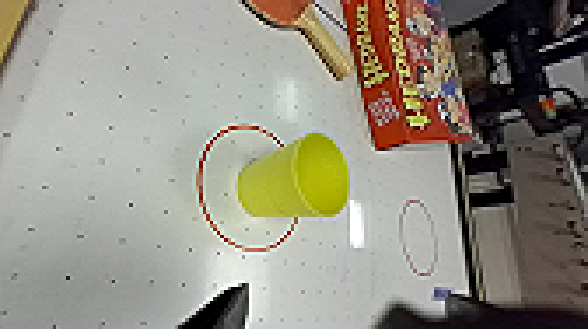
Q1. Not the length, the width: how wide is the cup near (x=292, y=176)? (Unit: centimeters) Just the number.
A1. 5.9

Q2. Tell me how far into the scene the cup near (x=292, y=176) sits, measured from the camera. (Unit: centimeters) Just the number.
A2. 24.2

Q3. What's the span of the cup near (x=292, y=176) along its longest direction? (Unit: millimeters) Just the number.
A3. 98

